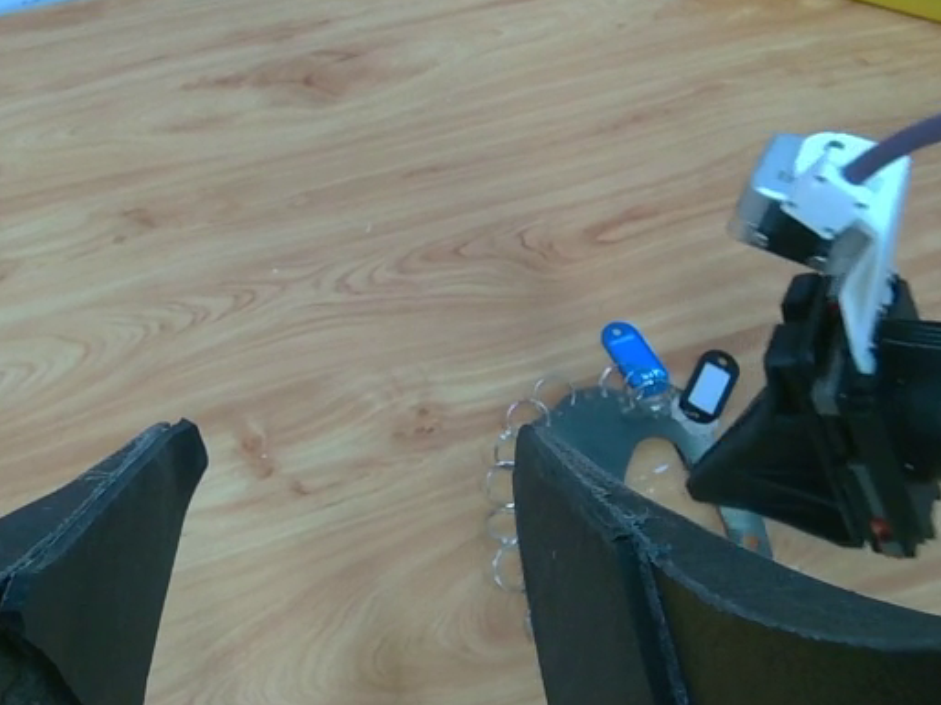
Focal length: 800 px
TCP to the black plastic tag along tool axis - 17.7cm
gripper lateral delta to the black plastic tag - 19.6cm right
